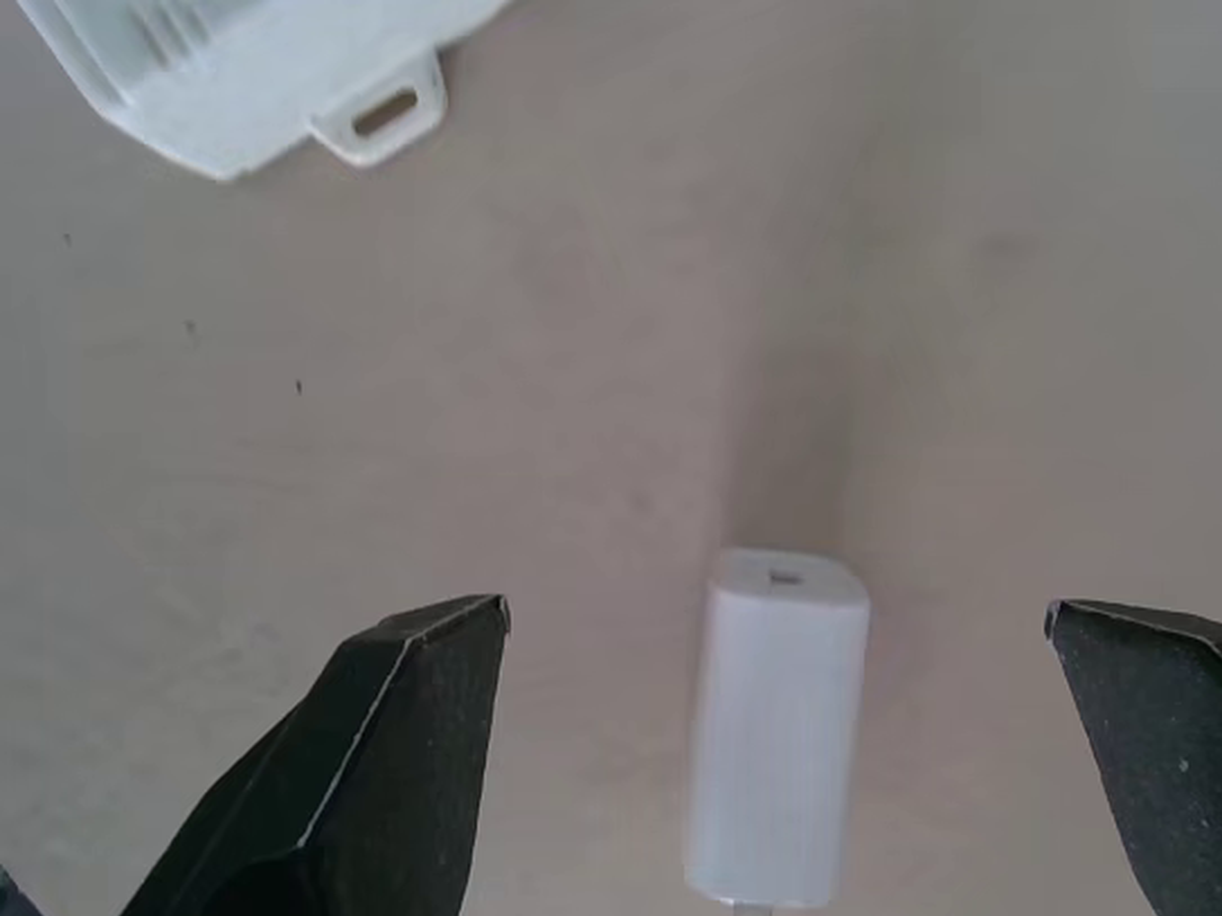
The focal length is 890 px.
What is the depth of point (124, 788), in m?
0.162
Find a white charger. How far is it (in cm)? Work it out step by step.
Location: (782, 725)
Edges: (691, 740), (852, 759)
Size in the image = sqrt((852 - 691)^2 + (759 - 740)^2) = 162 px
Real size ≈ 2.3 cm
Distance from the camera = focal length * real size / size in the image = 890 * 2.3 / 162 = 12.6 cm
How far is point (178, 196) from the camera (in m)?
0.143
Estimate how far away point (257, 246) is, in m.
0.145
